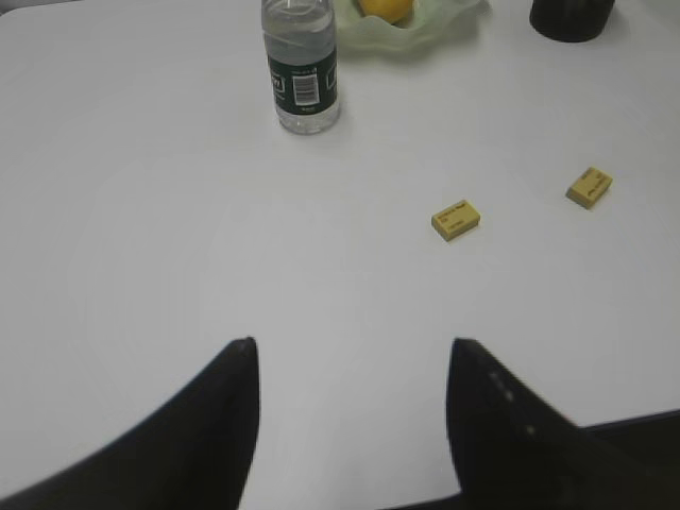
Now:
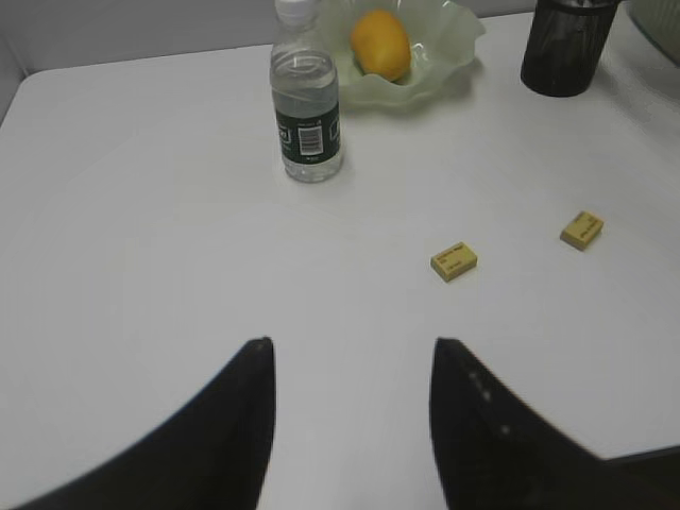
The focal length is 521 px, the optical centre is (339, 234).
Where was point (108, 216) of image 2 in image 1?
[94, 169]
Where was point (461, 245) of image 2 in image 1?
[464, 204]
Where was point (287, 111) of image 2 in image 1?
[280, 57]
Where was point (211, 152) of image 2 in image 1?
[201, 100]
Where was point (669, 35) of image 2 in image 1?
out of view
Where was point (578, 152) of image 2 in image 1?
[589, 102]
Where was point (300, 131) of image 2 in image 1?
[294, 79]
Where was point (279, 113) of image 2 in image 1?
[272, 59]
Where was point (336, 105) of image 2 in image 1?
[333, 51]
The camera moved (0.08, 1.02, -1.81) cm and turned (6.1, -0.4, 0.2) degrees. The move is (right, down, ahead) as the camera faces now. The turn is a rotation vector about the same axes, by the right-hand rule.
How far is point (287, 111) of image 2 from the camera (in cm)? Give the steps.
In image 1: (280, 57)
Lens distortion: small
With the camera's turn undone = (280, 57) rotated by (-6.1, 0.4, -0.2) degrees = (285, 117)
Parallax in y = 117 − 111 = 6 px, too small to triangulate
Depth ≈ 45.3 cm
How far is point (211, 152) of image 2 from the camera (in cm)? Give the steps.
In image 1: (201, 100)
Lens distortion: small
With the camera's turn undone = (201, 100) rotated by (-6.1, 0.4, -0.2) degrees = (207, 158)
Parallax in y = 158 − 152 = 6 px, too small to triangulate
Depth ≈ 54.9 cm
